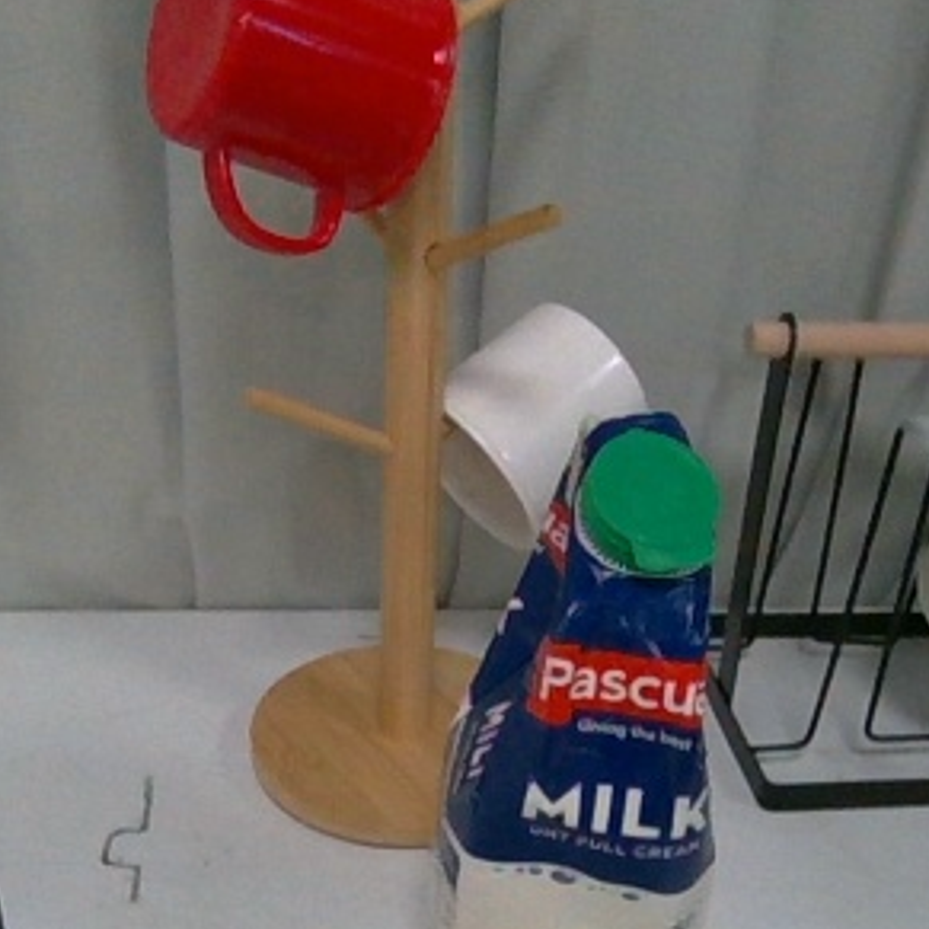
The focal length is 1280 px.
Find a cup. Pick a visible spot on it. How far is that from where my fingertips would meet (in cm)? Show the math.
Where the fingertips would meet: pixel (494, 882), depth ≈ 10.2 cm
Cup: pixel (301, 52), depth ≈ 34.2 cm
Forward = object depth − fingertip depth = 34.2 − 10.2 = 24.0 cm
Right of the fingertips ≈ -3.1 cm
Down from the fingertips ≈ -17.3 cm
Distance = √(forward² + right² + down²) = √(24.0² + (-3.1)² + (-17.3)²) = 29.7 cm
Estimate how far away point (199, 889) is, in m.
0.47
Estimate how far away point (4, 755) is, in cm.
53.3
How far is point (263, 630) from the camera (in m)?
0.62
